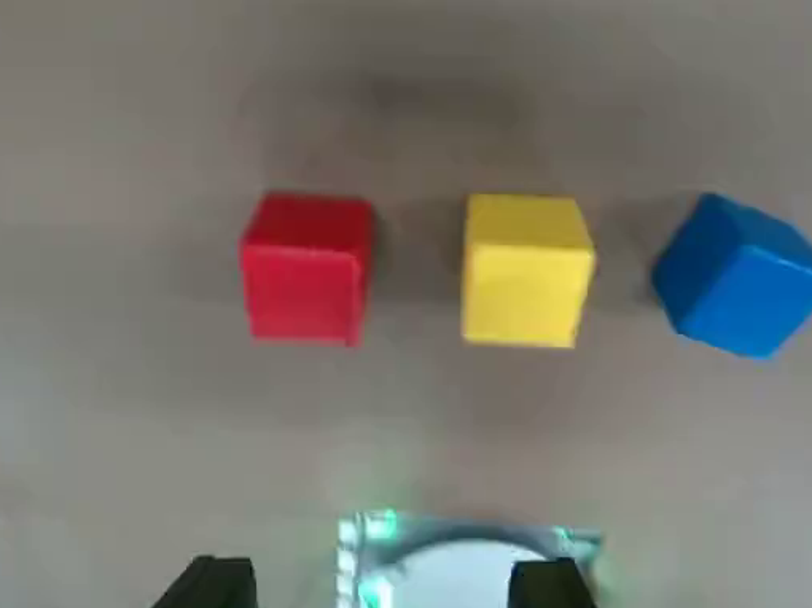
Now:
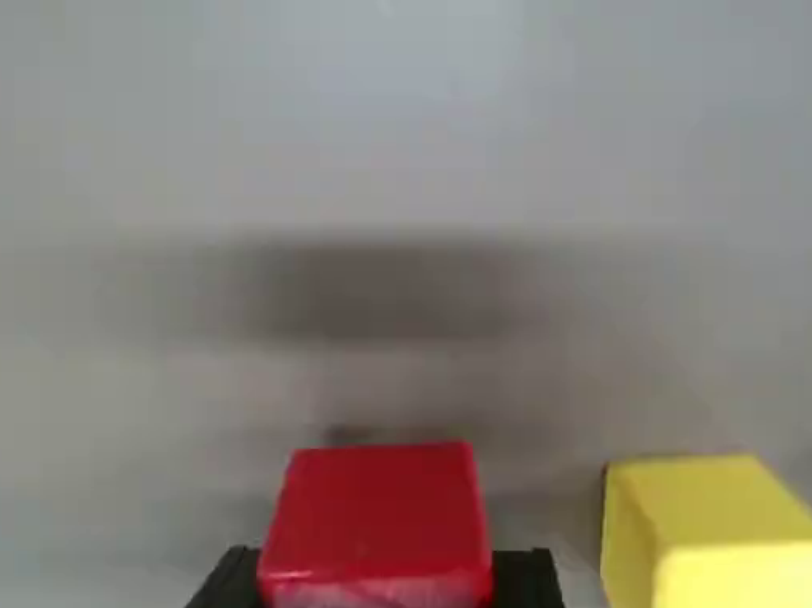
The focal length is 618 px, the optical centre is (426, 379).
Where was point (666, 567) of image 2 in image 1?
[476, 260]
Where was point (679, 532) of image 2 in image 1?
[485, 234]
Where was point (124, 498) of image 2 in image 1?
[108, 178]
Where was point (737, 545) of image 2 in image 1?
[525, 248]
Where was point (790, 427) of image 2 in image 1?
[606, 182]
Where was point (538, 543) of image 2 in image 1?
[415, 250]
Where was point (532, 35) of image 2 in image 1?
out of view
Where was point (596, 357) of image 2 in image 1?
[462, 105]
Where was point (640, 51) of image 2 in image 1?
out of view
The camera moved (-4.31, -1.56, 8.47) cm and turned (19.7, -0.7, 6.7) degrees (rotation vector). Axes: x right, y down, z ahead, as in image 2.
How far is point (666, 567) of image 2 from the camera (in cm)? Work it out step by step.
In image 1: (476, 260)
Lens distortion: small
Without the rotation = (476, 260) rotated by (-19.7, 0.7, -6.7) degrees = (482, 469)
Parallax in x = 482 - 666 = -184 px
Pixels from centre = 482 - 426 = 56 px
Depth = (focal length * move right - pixels from centre * move ahead) / parallax = (618 * (-4.31) - 56 * 8.47) / (-184) = (-2663.58 - 474.32) / (-184) = -3137.9 / (-184) = 17.1 cm
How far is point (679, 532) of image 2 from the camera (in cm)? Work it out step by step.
In image 1: (485, 234)
Lens distortion: small
Without the rotation = (485, 234) rotated by (-19.7, 0.7, -6.7) degrees = (487, 443)
Parallax in x = 487 - 679 = -192 px
Pixels from centre = 487 - 426 = 61 px
Depth = (focal length * move right - pixels from centre * move ahead) / parallax = (618 * (-4.31) - 61 * 8.47) / (-192) = (-2663.58 - 516.67) / (-192) = -3180.25 / (-192) = 16.6 cm
